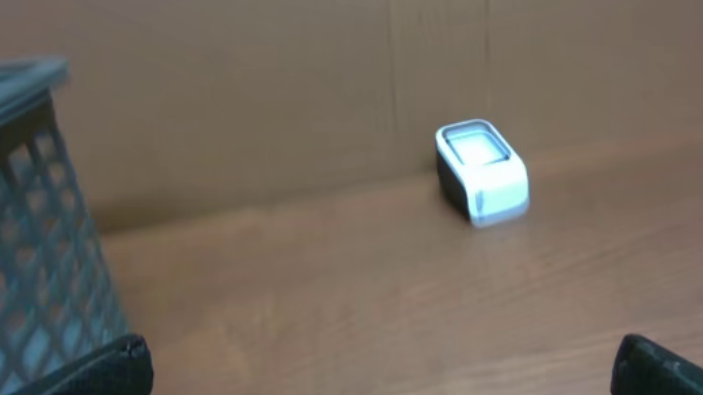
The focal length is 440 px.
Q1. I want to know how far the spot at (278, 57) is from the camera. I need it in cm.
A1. 60.8

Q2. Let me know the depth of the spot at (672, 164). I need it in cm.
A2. 62.9

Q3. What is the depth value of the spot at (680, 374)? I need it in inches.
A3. 2.8

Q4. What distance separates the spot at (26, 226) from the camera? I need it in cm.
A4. 27.7

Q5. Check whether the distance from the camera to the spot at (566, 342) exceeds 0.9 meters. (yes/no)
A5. No

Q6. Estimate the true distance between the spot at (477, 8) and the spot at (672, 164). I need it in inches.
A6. 14.7

